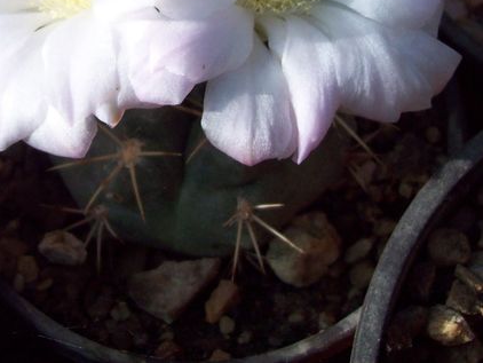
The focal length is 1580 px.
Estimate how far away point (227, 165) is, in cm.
30.7
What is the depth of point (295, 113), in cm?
26.7
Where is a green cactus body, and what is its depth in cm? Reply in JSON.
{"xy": [190, 183], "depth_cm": 31.5}
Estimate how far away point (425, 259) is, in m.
0.33
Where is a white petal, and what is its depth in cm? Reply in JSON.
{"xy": [306, 77], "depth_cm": 26.7}
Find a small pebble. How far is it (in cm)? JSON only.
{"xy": [172, 286], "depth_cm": 33.5}
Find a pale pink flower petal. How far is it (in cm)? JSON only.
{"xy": [251, 110], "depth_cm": 26.6}
